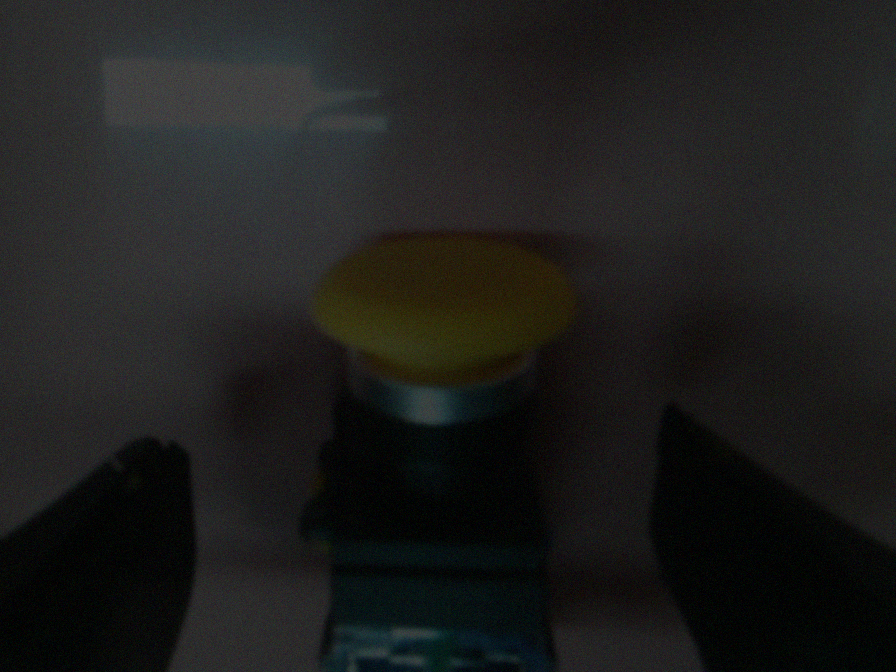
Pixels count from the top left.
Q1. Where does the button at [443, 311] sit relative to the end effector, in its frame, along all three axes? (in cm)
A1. right by 0.3 cm, up by 3.1 cm and back by 0.4 cm

